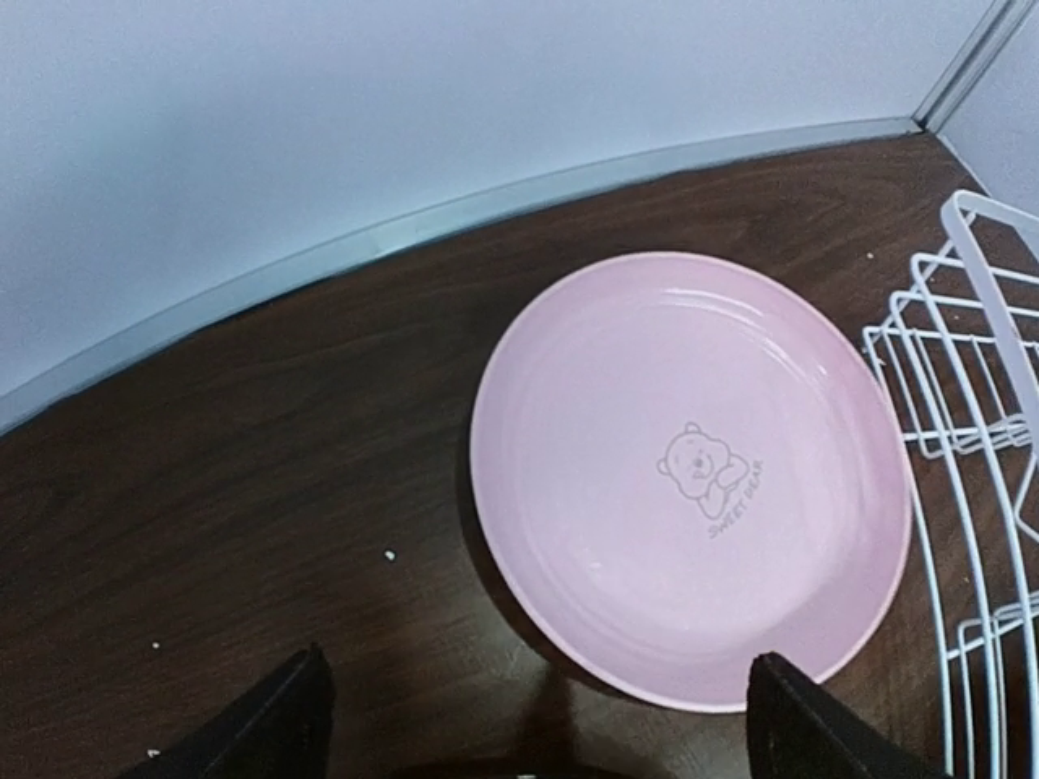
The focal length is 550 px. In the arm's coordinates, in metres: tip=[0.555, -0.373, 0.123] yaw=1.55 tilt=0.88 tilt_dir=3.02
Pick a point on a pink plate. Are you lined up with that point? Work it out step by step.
Pink plate: pixel (690, 466)
Going straight down, the gripper lands at: (504, 668)
Offset right in the image ≈ 0.078 m
Offset up in the image ≈ 0.084 m
Image right, in the arm's axes = (cos(yaw), sin(yaw)) = (cos(1.55), sin(1.55)) = (0.021, 1.000)
Image up, in the arm's axes = (-sin(yaw), cos(yaw)) = (-1.000, 0.021)
Move = offset right × image right + offset up × image up = 0.078 × (0.021, 1.000) + 0.084 × (-1.000, 0.021) = (-0.082, 0.080) m
Target = tip + move = (0.555, -0.373) + (-0.082, 0.080) = (0.473, -0.293) m
Distance to move = √((-0.082)² + 0.080²) = 0.115 m
Lined up (within 0.02 m)? 0.115 ≥ 0.02, so no
